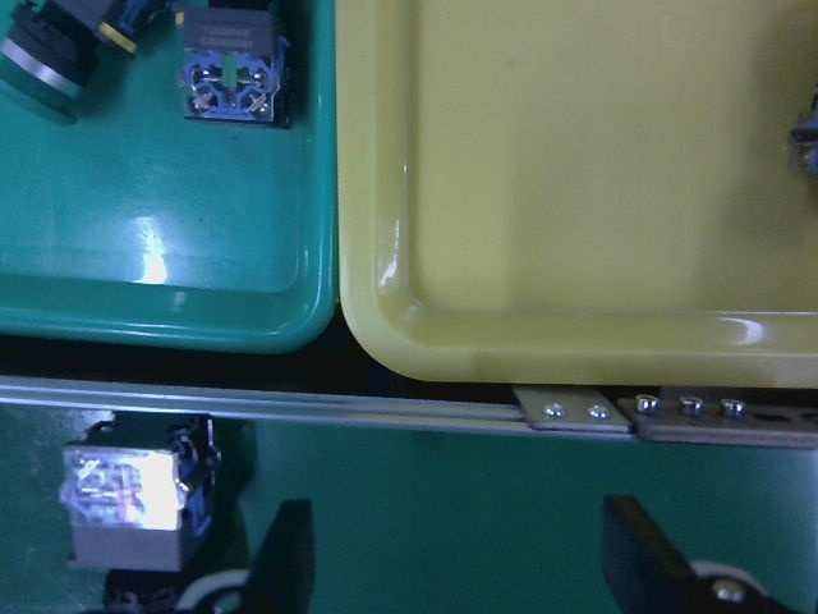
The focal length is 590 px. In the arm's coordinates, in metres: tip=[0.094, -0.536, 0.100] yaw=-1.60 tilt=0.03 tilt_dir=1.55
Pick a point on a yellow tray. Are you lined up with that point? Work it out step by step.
Yellow tray: at (578, 207)
Going straight down, the gripper lands at: (451, 470)
Offset right in the picture ≈ 0.055 m
Offset up in the picture ≈ 0.087 m
Picture right, in the arm's axes = (cos(yaw), sin(yaw)) = (cos(-1.60), sin(-1.60)) = (-0.029, -1.000)
Picture up, in the arm's axes = (-sin(yaw), cos(yaw)) = (1.000, -0.029)
Move = offset right · picture right + offset up · picture up = 0.055 · (-0.029, -1.000) + 0.087 · (1.000, -0.029) = (0.085, -0.058) m
Target = tip + move = (0.094, -0.536) + (0.085, -0.058) = (0.179, -0.594) m
Length of the move = √(0.085² + (-0.058)²) = 0.103 m
Lined up (within 0.02 m)? 0.103 ≥ 0.02, so no
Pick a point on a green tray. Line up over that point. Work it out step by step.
Green tray: at (157, 229)
Going straight down, the gripper lands at: (451, 470)
Offset right in the picture ≈ -0.120 m
Offset up in the picture ≈ 0.083 m
Picture right, in the arm's axes = (cos(yaw), sin(yaw)) = (cos(-1.60), sin(-1.60)) = (-0.029, -1.000)
Picture up, in the arm's axes = (-sin(yaw), cos(yaw)) = (1.000, -0.029)
Move = offset right · picture right + offset up · picture up = -0.120 · (-0.029, -1.000) + 0.083 · (1.000, -0.029) = (0.086, 0.118) m
Target = tip + move = (0.094, -0.536) + (0.086, 0.118) = (0.180, -0.418) m
Length of the move = √(0.086² + 0.118²) = 0.146 m
Lined up to begin with (within 0.02 m)? 0.146 ≥ 0.02, so no
